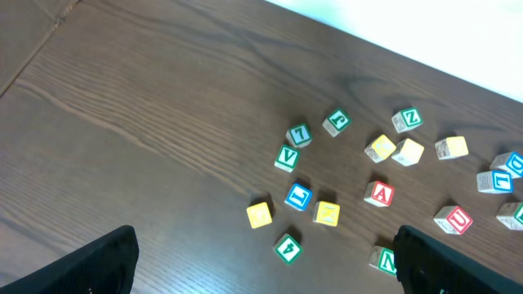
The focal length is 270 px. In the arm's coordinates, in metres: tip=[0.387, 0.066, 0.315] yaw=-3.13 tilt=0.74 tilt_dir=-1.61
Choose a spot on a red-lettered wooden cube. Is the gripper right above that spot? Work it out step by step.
Red-lettered wooden cube: at (453, 220)
Where the gripper would land: (251, 228)
Offset right in the picture ~ 0.294 m
Offset up in the picture ~ 0.015 m
Picture right, in the arm's axes = (cos(yaw), sin(yaw)) = (cos(-3.13), sin(-3.13)) = (-1.000, -0.012)
Picture up, in the arm's axes = (-sin(yaw), cos(yaw)) = (0.012, -1.000)
Move = offset right * picture right + offset up * picture up = 0.294 * (-1.000, -0.012) + 0.015 * (0.012, -1.000) = (-0.294, -0.019) m
Goal = tip + move = (0.387, 0.066) + (-0.294, -0.019) = (0.093, 0.047) m
Length of the move = sqrt((-0.294)**2 + (-0.019)**2) = 0.295 m
Lined up (within 0.02 m)? 0.295 >= 0.02, so no
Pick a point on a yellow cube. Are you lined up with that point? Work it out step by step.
Yellow cube: at (258, 212)
Where the gripper would land: (251, 228)
Offset right in the picture ~ 0.009 m
Offset up in the picture ~ 0.022 m
Picture right, in the arm's axes = (cos(yaw), sin(yaw)) = (cos(-3.13), sin(-3.13)) = (-1.000, -0.012)
Picture up, in the arm's axes = (-sin(yaw), cos(yaw)) = (0.012, -1.000)
Move = offset right * picture right + offset up * picture up = 0.009 * (-1.000, -0.012) + 0.022 * (0.012, -1.000) = (-0.009, -0.022) m
Goal = tip + move = (0.387, 0.066) + (-0.009, -0.022) = (0.378, 0.044) m
Length of the move = sqrt((-0.009)**2 + (-0.022)**2) = 0.024 m
Lined up (within 0.02 m)? 0.024 >= 0.02, so no
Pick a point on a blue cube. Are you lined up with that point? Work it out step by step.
Blue cube: at (300, 194)
Where the gripper would land: (251, 228)
Offset right in the picture ~ 0.070 m
Offset up in the picture ~ 0.048 m
Picture right, in the arm's axes = (cos(yaw), sin(yaw)) = (cos(-3.13), sin(-3.13)) = (-1.000, -0.012)
Picture up, in the arm's axes = (-sin(yaw), cos(yaw)) = (0.012, -1.000)
Move = offset right * picture right + offset up * picture up = 0.070 * (-1.000, -0.012) + 0.048 * (0.012, -1.000) = (-0.069, -0.049) m
Goal = tip + move = (0.387, 0.066) + (-0.069, -0.049) = (0.318, 0.017) m
Length of the move = sqrt((-0.069)**2 + (-0.049)**2) = 0.085 m
Lined up (within 0.02 m)? 0.085 >= 0.02, so no
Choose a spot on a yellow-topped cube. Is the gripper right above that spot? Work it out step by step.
Yellow-topped cube: at (380, 149)
Where the gripper would land: (251, 228)
Offset right in the picture ~ 0.195 m
Offset up in the picture ~ 0.119 m
Picture right, in the arm's axes = (cos(yaw), sin(yaw)) = (cos(-3.13), sin(-3.13)) = (-1.000, -0.012)
Picture up, in the arm's axes = (-sin(yaw), cos(yaw)) = (0.012, -1.000)
Move = offset right * picture right + offset up * picture up = 0.195 * (-1.000, -0.012) + 0.119 * (0.012, -1.000) = (-0.194, -0.121) m
Goal = tip + move = (0.387, 0.066) + (-0.194, -0.121) = (0.193, -0.055) m
Length of the move = sqrt((-0.194)**2 + (-0.121)**2) = 0.229 m
Lined up (within 0.02 m)? 0.229 >= 0.02, so no
